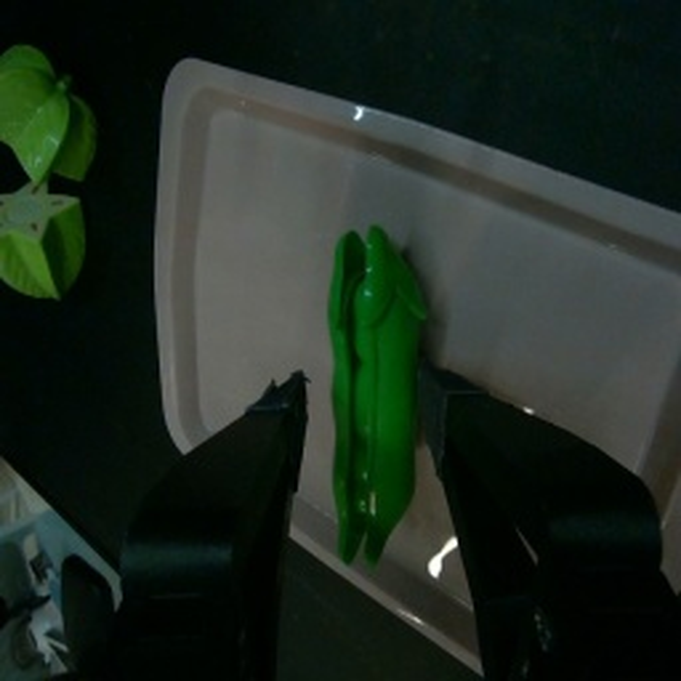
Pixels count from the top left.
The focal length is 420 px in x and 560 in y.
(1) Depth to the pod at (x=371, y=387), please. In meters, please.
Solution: The range from the camera to the pod at (x=371, y=387) is 0.141 m.
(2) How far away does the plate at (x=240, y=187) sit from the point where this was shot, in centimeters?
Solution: The plate at (x=240, y=187) sits 18.6 cm from the camera.
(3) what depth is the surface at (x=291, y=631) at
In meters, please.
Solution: The surface at (x=291, y=631) is at a depth of 0.240 m.
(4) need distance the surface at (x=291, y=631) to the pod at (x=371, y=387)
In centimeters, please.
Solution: A straight line from the surface at (x=291, y=631) to the pod at (x=371, y=387) would be 15.6 cm long.
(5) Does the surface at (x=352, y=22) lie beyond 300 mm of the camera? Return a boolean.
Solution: False
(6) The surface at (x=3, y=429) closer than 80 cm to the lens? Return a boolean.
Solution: True
